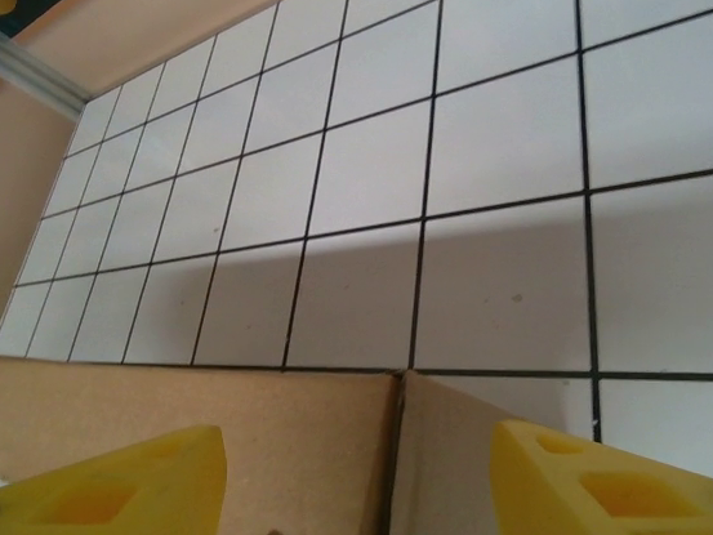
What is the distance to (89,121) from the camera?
0.731 m

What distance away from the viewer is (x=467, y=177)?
328 mm

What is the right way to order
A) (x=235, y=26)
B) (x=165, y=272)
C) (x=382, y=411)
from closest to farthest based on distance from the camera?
(x=382, y=411)
(x=165, y=272)
(x=235, y=26)

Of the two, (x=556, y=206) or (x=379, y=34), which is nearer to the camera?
(x=556, y=206)

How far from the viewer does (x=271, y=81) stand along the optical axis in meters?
0.498

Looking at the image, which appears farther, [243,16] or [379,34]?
[243,16]

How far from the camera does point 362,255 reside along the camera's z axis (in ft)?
1.160

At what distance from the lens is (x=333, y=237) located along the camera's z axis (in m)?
0.375

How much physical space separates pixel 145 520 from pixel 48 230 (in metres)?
0.728

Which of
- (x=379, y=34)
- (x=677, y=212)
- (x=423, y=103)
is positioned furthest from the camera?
(x=379, y=34)

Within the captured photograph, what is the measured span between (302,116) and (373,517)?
0.384 m

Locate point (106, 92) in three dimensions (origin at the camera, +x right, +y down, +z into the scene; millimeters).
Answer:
(-373, -261, 742)

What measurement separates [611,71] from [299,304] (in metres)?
0.248

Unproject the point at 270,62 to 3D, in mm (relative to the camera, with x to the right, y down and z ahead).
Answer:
(-88, -209, 513)

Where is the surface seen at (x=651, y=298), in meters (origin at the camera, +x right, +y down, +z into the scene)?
(0.141, 0.015, 0.245)

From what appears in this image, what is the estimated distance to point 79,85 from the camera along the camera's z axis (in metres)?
0.793

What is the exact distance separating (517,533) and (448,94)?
330 mm

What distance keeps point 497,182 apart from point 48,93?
760mm

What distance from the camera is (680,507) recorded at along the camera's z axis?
0.209ft

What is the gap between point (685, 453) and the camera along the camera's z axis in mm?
216

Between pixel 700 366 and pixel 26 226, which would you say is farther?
pixel 26 226

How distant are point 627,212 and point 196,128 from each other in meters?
0.441

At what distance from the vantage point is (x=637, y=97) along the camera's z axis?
285mm
